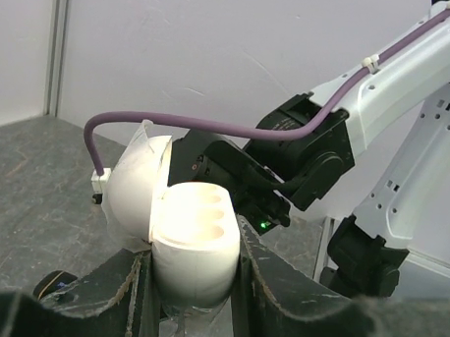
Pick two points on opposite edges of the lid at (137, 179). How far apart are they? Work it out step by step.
Real size ≈ 3.8 cm
Endpoints: (119, 243), (150, 138)
Size in pixels = √((150 - 119)² + (243 - 138)²) = 109 px
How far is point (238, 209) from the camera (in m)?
0.323
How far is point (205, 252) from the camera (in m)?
0.100
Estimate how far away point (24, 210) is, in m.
0.589
